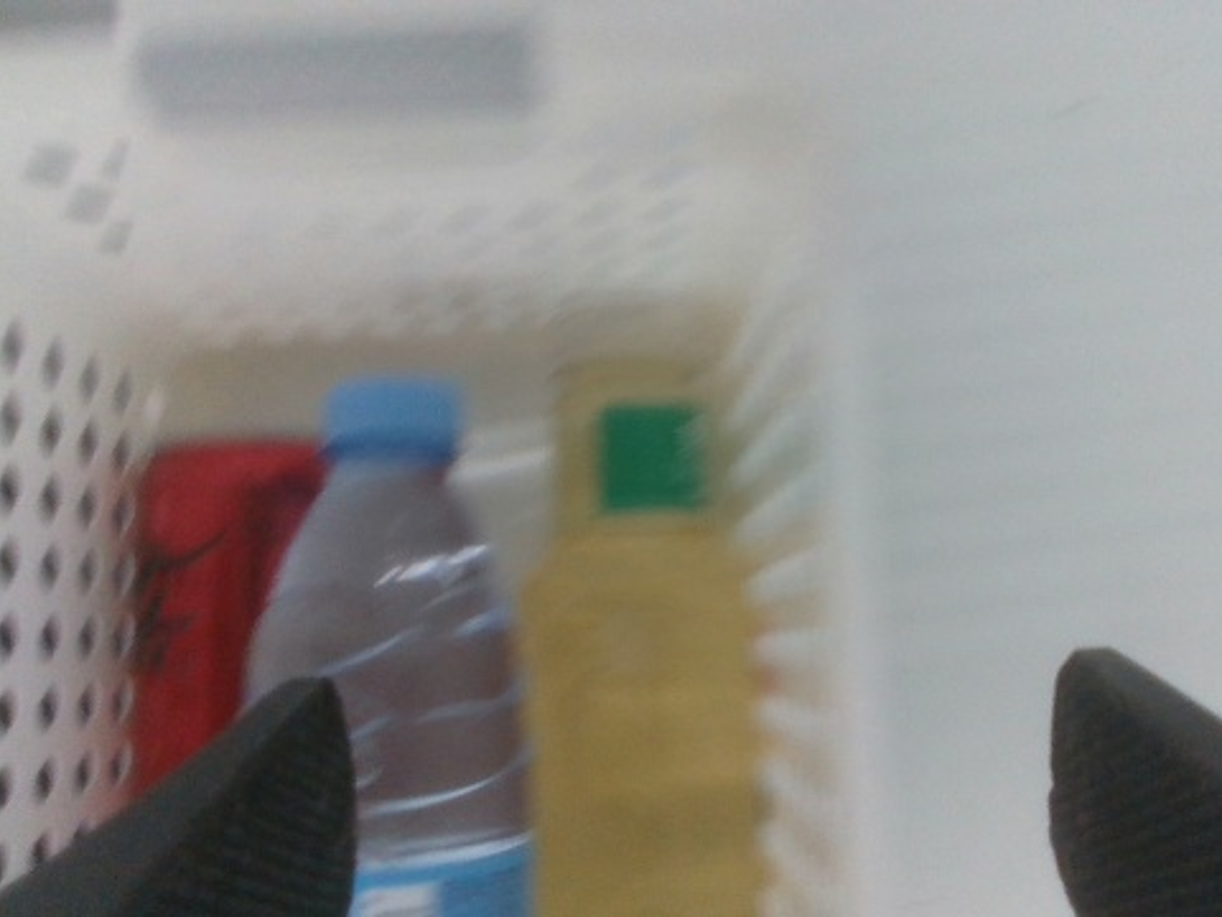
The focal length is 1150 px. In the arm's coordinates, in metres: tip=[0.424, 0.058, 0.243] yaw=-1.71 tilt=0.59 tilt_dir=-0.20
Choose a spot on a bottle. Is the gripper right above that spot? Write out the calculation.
Bottle: pixel (385, 620)
Spot straight below the gripper: (670, 734)
Gap right in the picture ≈ -0.058 m
Gap up in the picture ≈ 0.024 m
Picture right, in the arm's axes = (cos(yaw), sin(yaw)) = (cos(-1.71), sin(-1.71)) = (-0.139, -0.990)
Picture up, in the arm's axes = (-sin(yaw), cos(yaw)) = (0.990, -0.139)
Move = gap right * picture right + gap up * picture up = -0.058 * (-0.139, -0.990) + 0.024 * (0.990, -0.139) = (0.032, 0.054) m
Target = tip + move = (0.424, 0.058) + (0.032, 0.054) = (0.456, 0.112) m
Distance to move = sqrt(0.032^2 + 0.054^2) = 0.063 m
Lined up (within 0.02 m)? 0.063 >= 0.02, so no
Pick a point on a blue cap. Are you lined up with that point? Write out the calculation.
Blue cap: pixel (393, 416)
Spot straight below the gripper: (670, 734)
Gap right in the picture ≈ -0.059 m
Gap up in the picture ≈ 0.068 m
Picture right, in the arm's axes = (cos(yaw), sin(yaw)) = (cos(-1.71), sin(-1.71)) = (-0.139, -0.990)
Picture up, in the arm's axes = (-sin(yaw), cos(yaw)) = (0.990, -0.139)
Move = gap right * picture right + gap up * picture up = -0.059 * (-0.139, -0.990) + 0.068 * (0.990, -0.139) = (0.076, 0.049) m
Target = tip + move = (0.424, 0.058) + (0.076, 0.049) = (0.500, 0.107) m
Distance to move = sqrt(0.076^2 + 0.049^2) = 0.090 m
Lined up (within 0.02 m)? 0.090 >= 0.02, so no
